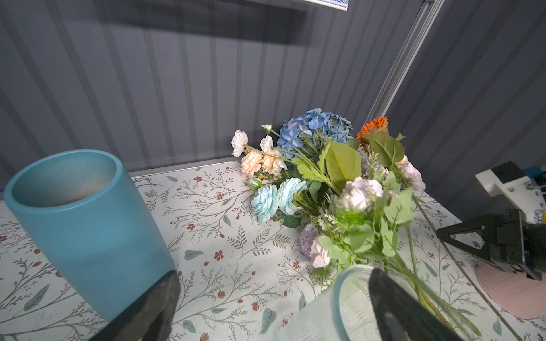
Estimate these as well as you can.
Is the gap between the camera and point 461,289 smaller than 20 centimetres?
no
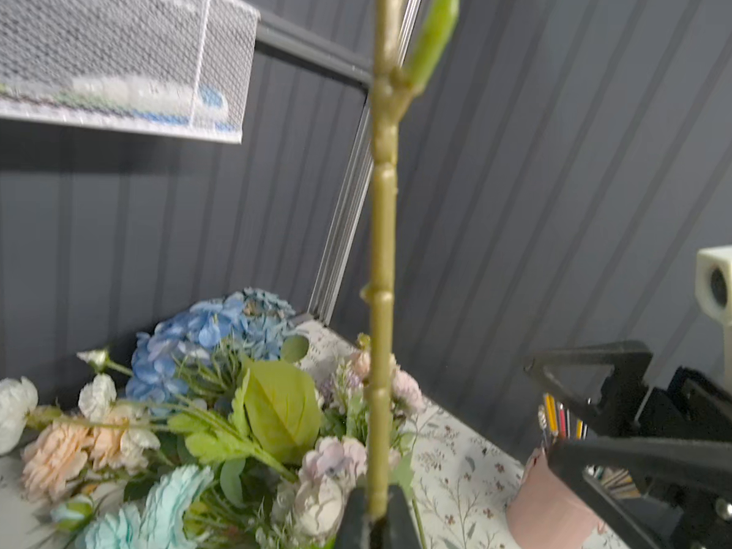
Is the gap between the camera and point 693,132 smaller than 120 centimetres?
yes
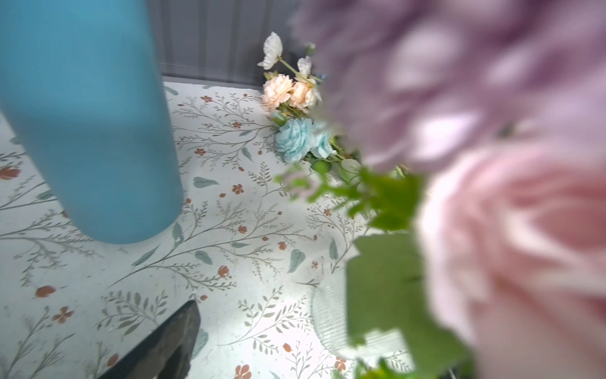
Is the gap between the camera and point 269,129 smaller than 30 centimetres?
no
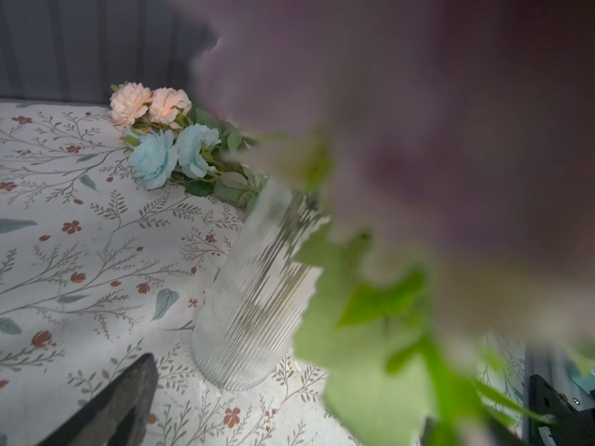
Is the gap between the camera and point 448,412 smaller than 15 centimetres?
yes
